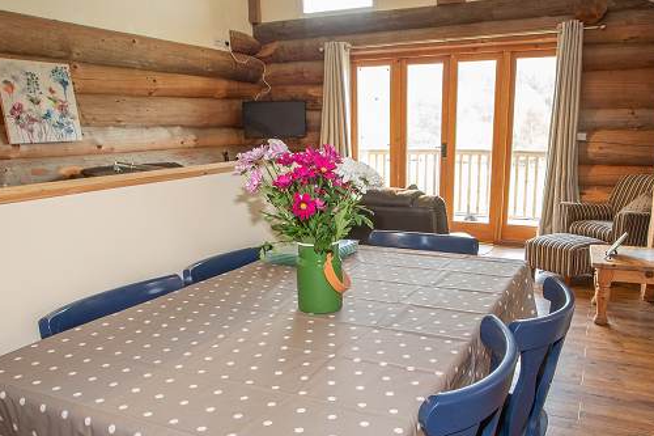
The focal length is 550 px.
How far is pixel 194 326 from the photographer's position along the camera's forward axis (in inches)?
60.3

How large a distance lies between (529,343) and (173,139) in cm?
537

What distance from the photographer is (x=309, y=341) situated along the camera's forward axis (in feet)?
4.58

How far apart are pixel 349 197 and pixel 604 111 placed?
4.69 metres

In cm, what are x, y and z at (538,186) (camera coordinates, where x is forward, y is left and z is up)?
(597, -233, 33)

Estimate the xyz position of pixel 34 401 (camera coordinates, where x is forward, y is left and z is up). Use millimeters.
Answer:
(1149, 589, -377)

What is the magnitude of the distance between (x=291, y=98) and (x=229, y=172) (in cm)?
473

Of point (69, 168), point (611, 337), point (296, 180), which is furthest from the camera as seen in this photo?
point (69, 168)

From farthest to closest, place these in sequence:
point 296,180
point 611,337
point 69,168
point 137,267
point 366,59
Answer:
point 366,59 > point 69,168 > point 611,337 > point 137,267 > point 296,180

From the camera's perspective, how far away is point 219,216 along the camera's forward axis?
7.75 feet

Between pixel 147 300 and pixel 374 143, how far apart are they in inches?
205

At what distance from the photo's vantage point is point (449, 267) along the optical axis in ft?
6.72

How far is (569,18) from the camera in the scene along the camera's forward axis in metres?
5.29

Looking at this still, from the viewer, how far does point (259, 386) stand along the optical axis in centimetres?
116

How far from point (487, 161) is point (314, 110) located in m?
2.16

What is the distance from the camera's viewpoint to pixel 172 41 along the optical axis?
6.06 meters

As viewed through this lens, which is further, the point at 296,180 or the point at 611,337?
the point at 611,337

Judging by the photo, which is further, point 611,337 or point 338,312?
point 611,337

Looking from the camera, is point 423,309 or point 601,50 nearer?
point 423,309

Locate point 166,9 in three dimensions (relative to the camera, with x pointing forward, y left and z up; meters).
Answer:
(6.00, 1.56, 2.03)

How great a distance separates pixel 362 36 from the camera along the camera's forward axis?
6367 millimetres

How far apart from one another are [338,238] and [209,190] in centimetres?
88

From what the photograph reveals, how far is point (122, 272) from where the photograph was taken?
1919 mm
